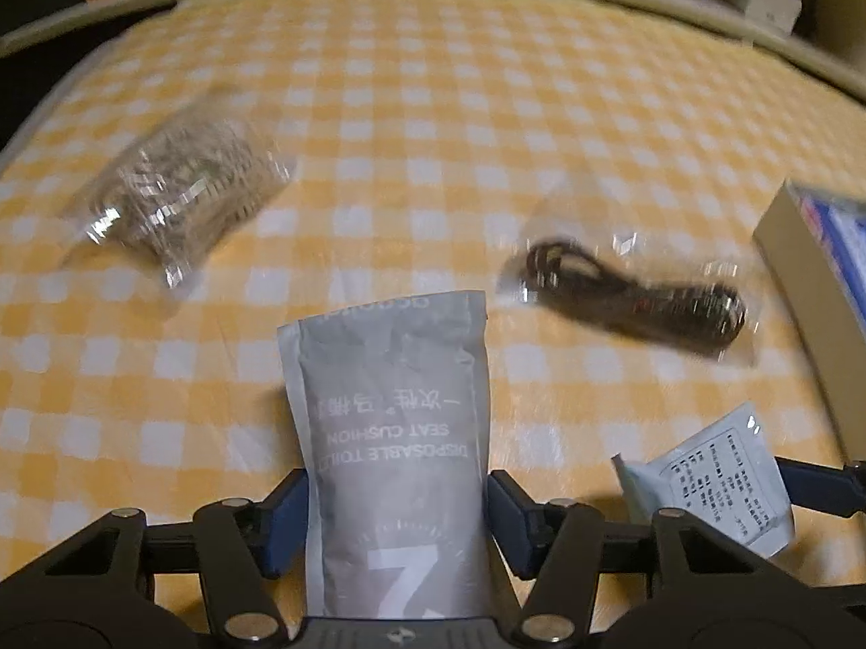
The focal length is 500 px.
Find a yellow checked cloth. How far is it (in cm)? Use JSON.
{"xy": [435, 96], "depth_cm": 30.7}
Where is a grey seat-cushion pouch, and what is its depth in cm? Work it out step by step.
Pixel: (395, 405)
Edges: (305, 463), (488, 453)
Size in the image = sqrt((488 - 305)**2 + (463 - 453)**2) = 183 px
Real size ~ 5.6 cm
Depth = focal length * real size / size in the image = 500 * 5.6 / 183 = 15.3 cm
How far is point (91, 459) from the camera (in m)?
0.18
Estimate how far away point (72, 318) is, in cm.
21.1
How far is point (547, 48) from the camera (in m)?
0.36
